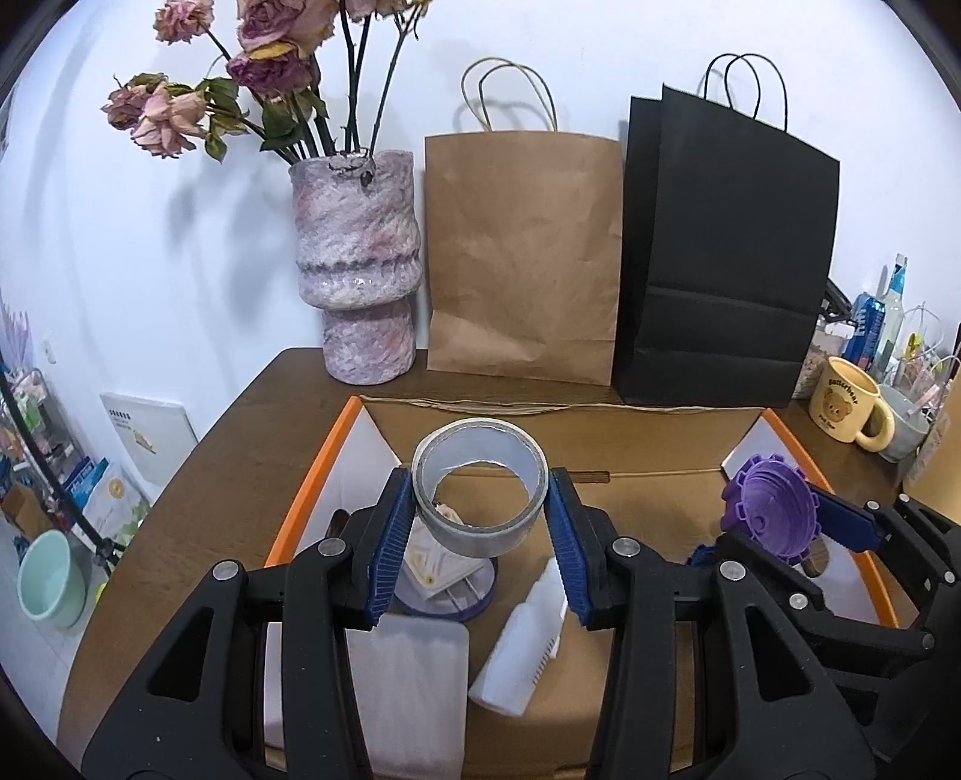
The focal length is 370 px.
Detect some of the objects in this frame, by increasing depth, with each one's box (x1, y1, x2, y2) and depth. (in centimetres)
white plastic bottle: [468, 558, 566, 717], 12.5 cm
black paper bag: [614, 86, 839, 407], 26.7 cm
cardboard box: [267, 398, 896, 778], 27.2 cm
pink textured vase: [290, 151, 423, 385], 30.3 cm
brown paper bag: [425, 58, 623, 385], 33.9 cm

